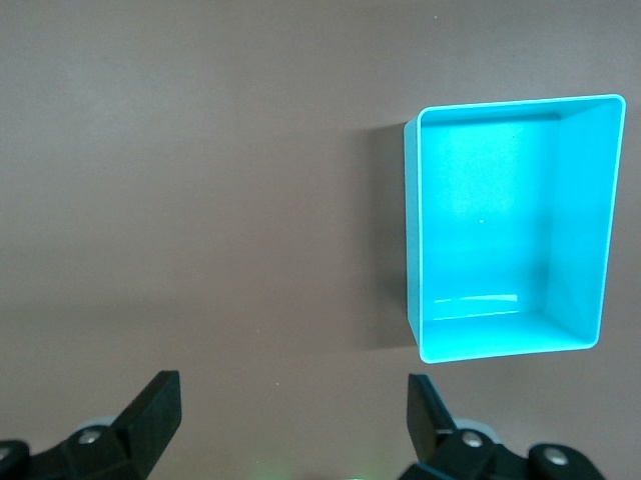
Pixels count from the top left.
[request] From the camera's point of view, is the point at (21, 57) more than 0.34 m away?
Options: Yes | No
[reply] Yes
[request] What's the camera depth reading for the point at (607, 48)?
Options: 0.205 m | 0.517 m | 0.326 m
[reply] 0.517 m
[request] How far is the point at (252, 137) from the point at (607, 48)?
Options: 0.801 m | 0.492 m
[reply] 0.492 m
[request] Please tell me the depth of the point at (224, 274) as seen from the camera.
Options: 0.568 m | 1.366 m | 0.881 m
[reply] 0.568 m
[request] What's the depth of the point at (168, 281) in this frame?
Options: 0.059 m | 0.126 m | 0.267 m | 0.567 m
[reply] 0.567 m
